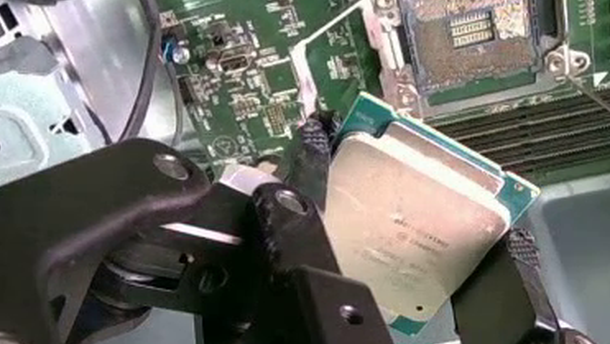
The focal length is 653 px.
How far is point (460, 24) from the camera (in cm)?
29.4
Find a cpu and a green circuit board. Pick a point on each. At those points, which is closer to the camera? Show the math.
Cpu: pixel (417, 204), depth ≈ 14.4 cm
Green circuit board: pixel (233, 4), depth ≈ 29.4 cm
Comparison: 14.4 < 29.4
Answer: cpu
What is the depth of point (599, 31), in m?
0.296
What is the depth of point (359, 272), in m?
0.155
